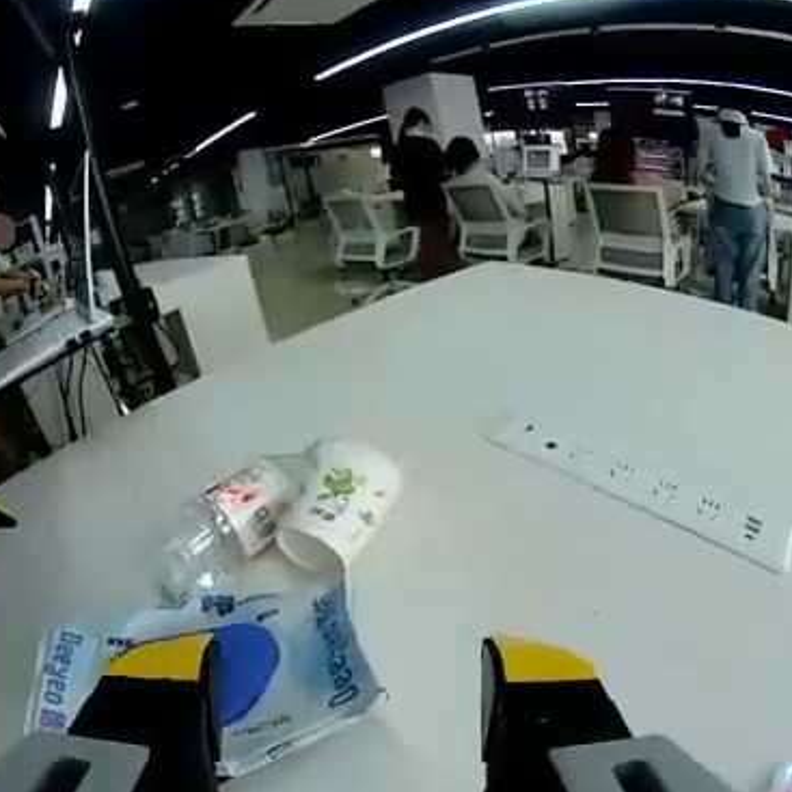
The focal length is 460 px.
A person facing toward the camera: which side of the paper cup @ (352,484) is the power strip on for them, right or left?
left
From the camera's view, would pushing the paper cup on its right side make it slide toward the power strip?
no
